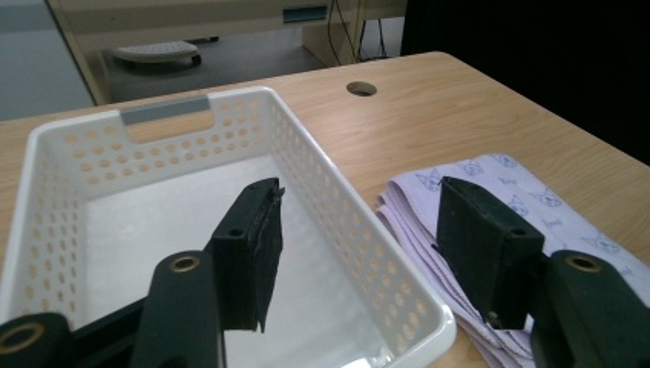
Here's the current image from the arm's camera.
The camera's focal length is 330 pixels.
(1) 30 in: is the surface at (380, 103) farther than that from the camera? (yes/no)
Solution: no
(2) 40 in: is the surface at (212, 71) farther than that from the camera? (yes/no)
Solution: yes
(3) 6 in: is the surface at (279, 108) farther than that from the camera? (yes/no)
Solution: yes
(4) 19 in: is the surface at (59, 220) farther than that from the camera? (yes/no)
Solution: no
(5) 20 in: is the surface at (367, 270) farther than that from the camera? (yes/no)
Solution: no
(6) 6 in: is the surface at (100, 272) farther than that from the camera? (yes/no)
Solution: yes
